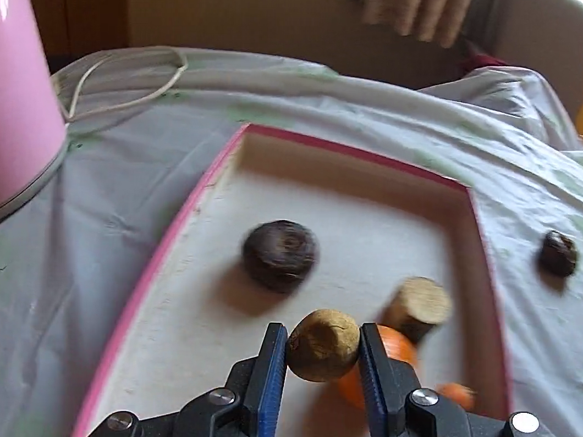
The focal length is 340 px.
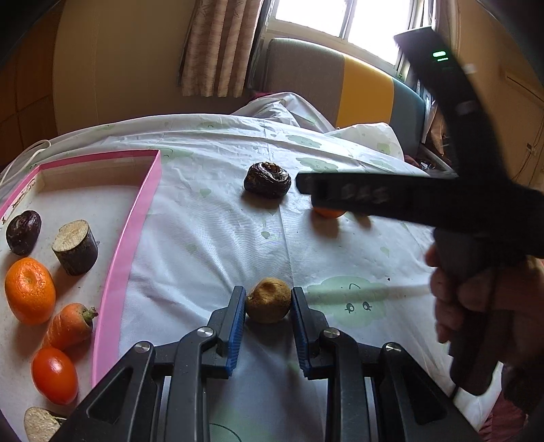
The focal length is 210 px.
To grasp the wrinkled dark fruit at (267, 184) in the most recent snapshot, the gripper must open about 1.8 in.
